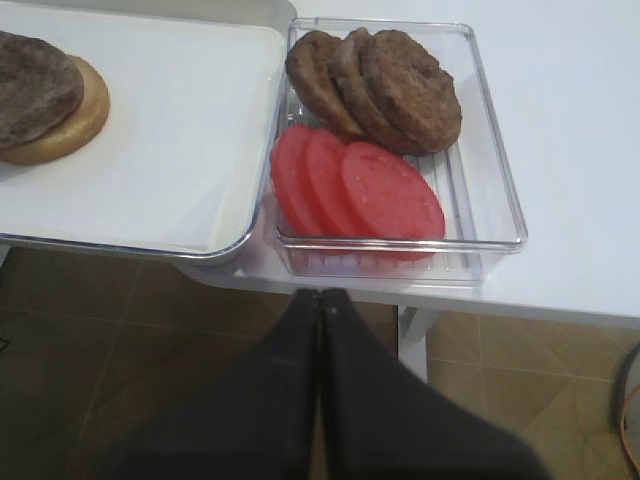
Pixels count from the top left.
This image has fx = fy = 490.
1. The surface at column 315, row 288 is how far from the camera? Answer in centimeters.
~29.1 cm
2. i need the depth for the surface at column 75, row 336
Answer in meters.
~1.084 m
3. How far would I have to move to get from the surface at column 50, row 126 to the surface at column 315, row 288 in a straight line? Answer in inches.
~7.8 in
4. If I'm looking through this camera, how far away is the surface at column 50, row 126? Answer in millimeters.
~313 mm
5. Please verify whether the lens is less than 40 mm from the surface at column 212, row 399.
Nope
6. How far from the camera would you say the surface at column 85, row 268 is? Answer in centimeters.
~117.3 cm
